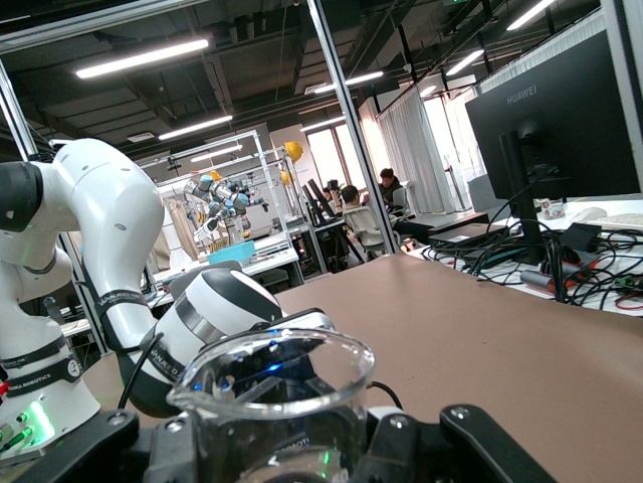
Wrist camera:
Give the depth of the point at (282, 443) relative to the camera.
A. 99 millimeters B. 204 millimeters C. 874 millimeters D. 422 millimeters
A
Is the point at (531, 271) more in the foreground than the point at (441, 237)?
A. Yes B. No
A
Which sits in front relative to the camera, the point at (473, 234) or the point at (617, 140)?
A. the point at (473, 234) B. the point at (617, 140)
B
How far is the point at (599, 425) from where the picture was taken?
A. 202 millimeters B. 400 millimeters
B
Depth reading at the point at (333, 278)?
A. 1030 millimeters B. 1495 millimeters C. 2171 millimeters
B
